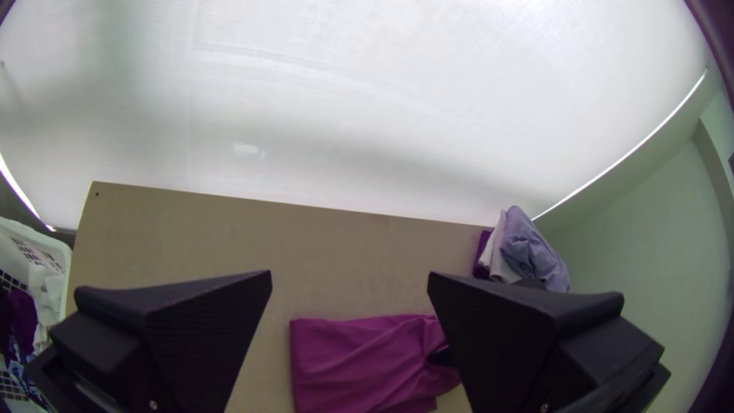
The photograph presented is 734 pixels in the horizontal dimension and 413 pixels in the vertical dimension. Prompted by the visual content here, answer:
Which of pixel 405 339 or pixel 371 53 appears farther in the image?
pixel 405 339

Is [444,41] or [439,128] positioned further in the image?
[439,128]

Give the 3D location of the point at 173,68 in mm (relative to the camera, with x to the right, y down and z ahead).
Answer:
(-228, -187, 251)

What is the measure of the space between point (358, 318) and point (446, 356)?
0.166 meters

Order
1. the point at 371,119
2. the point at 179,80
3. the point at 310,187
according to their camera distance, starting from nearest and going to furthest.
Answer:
the point at 179,80 → the point at 371,119 → the point at 310,187

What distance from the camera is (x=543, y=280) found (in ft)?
1.716

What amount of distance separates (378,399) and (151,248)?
0.437 metres

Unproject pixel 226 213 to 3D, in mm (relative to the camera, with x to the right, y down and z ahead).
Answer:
(-208, 4, 418)

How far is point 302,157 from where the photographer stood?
460 millimetres

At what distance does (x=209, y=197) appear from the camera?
0.417m

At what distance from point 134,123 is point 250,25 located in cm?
24.8

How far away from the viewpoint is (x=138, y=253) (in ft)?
1.038

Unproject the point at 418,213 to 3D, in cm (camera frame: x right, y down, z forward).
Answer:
(18.3, 0.4, 67.6)

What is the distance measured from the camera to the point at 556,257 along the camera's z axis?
0.561 meters

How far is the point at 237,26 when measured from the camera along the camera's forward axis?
23.0 cm

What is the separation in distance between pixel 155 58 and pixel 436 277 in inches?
15.01

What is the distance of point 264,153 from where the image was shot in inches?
17.13

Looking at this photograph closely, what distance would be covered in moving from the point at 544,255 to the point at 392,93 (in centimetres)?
53.8

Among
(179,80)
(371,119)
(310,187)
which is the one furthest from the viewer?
(310,187)

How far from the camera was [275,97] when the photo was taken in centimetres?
34.0

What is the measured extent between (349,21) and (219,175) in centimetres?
35.4

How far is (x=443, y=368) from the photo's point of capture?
0.404 m

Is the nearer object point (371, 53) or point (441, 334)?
point (371, 53)
